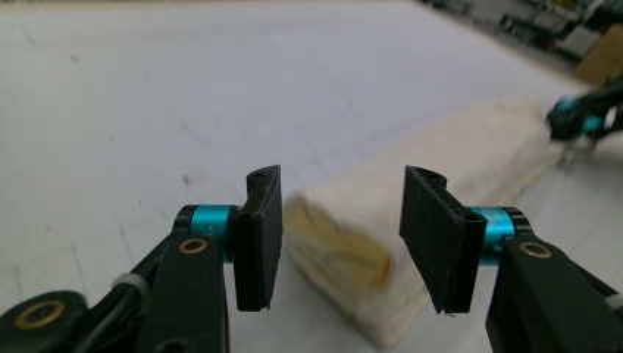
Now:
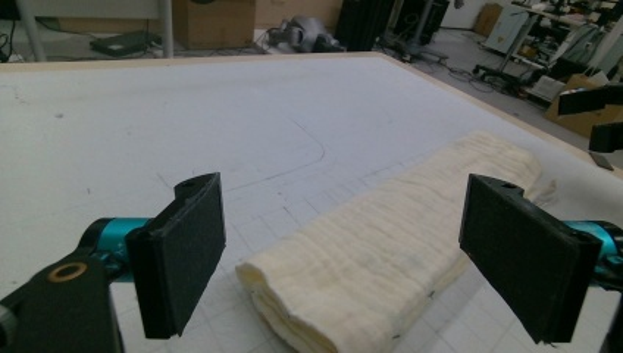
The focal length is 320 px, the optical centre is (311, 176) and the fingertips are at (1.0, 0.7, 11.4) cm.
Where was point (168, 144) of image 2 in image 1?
[189, 91]
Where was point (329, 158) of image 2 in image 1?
[357, 109]
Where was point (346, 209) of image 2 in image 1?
[375, 163]
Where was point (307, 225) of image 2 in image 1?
[337, 177]
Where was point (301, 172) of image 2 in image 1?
[328, 122]
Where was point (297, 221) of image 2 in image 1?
[326, 171]
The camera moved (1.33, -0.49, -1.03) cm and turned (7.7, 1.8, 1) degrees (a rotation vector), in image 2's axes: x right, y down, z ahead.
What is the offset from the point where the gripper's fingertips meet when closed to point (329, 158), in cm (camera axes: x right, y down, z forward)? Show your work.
Match in image 1: (357, 109)
Lens distortion: small
With the camera's turn undone = (357, 109) rotated by (-7.7, -1.8, -1) degrees = (345, 152)
Disparity in x = 345 − 329 = 16 px
Pixels from centre = 345 − 311 = 34 px
Depth = (focal length × move right − pixels from centre × move ahead) / disparity = (320 × 1.33 − 34 × (-1.03)) / 16 = (425.6 − (-35.02)) / 16 = 460.62 / 16 = 28.8 cm
Right of the camera = (x − centre x) × depth / focal length = (329 − 311) × 28.8 / 320 = 1.6 cm
Down from the camera = (y − centre y) × depth / focal length = (158 − 176) × 28.8 / 320 = -1.6 cm
From the fingertips = (right, down, depth) − fingertips = (1.6, -1.6, 28.8) − (1.0, 0.7, 11.4) = (0.6, -2.3, 17.4) cm
Would closing now pinch that exact spot? no
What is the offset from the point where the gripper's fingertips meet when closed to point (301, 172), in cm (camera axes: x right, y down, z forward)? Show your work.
Match in image 1: (328, 122)
Lens distortion: small
With the camera's turn undone = (328, 122) rotated by (-7.7, -1.8, -1) degrees = (317, 165)
Disparity in x = 317 − 301 = 16 px
Pixels from centre = 317 − 311 = 6 px
Depth = (focal length × move right − pixels from centre × move ahead) / disparity = (320 × 1.33 − 6 × (-1.03)) / 16 = (425.6 − (-6.18)) / 16 = 431.78 / 16 = 27.0 cm
Right of the camera = (x − centre x) × depth / focal length = (301 − 311) × 27.0 / 320 = -0.8 cm
Down from the camera = (y − centre y) × depth / focal length = (172 − 176) × 27.0 / 320 = -0.3 cm
From the fingertips = (right, down, depth) − fingertips = (-0.8, -0.3, 27.0) − (1.0, 0.7, 11.4) = (-1.8, -1.0, 15.6) cm
Would closing now pinch that exact spot? no
